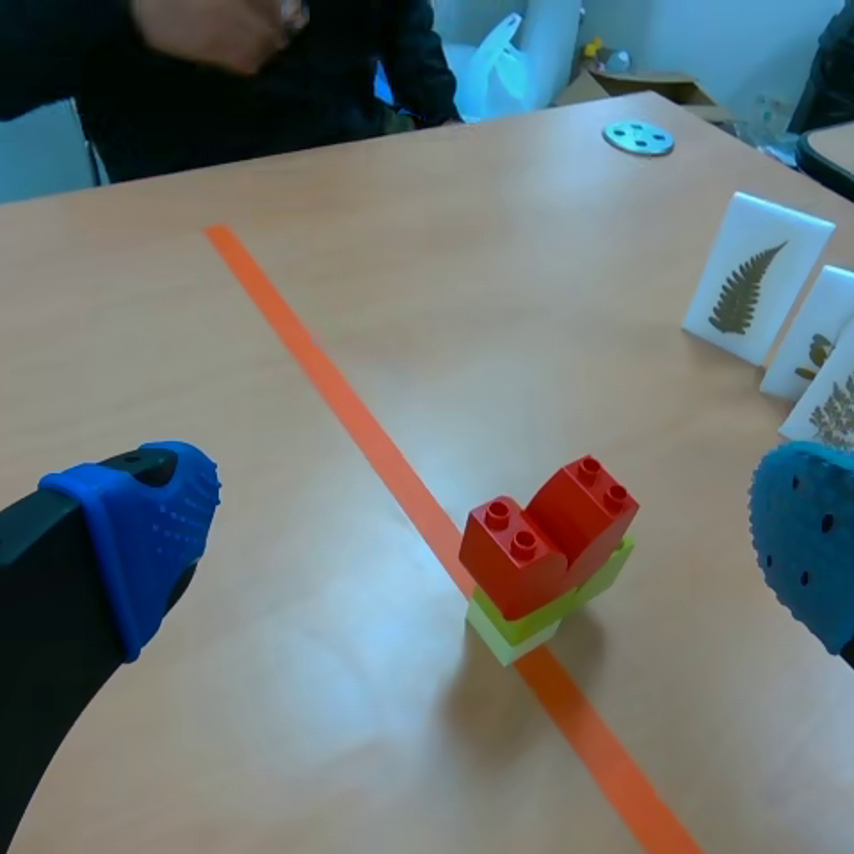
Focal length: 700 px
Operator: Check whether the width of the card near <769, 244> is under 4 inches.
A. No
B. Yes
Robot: B
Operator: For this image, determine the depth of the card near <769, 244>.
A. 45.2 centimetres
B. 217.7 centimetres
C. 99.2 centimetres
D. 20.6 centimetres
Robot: A
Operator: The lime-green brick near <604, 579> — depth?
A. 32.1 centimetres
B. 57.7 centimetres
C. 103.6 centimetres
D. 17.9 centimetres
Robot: A
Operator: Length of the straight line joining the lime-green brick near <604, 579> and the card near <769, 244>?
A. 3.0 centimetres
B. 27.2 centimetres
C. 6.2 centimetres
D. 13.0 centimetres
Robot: B
